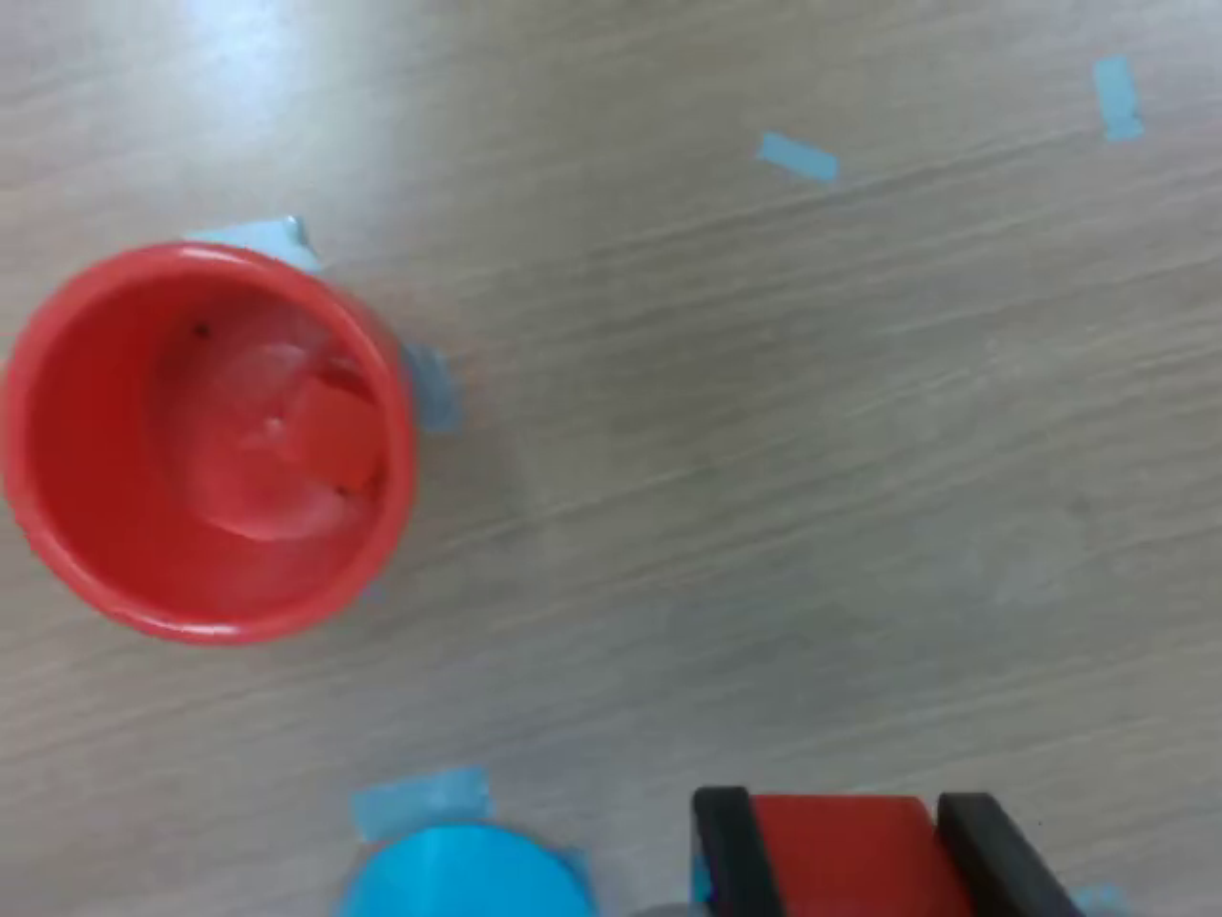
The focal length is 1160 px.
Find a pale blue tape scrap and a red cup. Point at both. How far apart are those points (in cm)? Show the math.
Pale blue tape scrap: pixel (804, 161), depth ≈ 33.9 cm
Red cup: pixel (210, 449), depth ≈ 34.2 cm
Gap across the image ≈ 19.2 cm
Depth gap = 34.2 - 33.9 = 0.3 cm
Straight-line distance = √(gap across the image² + depth gap²) = √(19.2² + 0.3²) = 19.2 cm
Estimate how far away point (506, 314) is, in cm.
34.4
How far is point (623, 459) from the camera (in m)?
0.354
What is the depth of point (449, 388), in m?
0.348
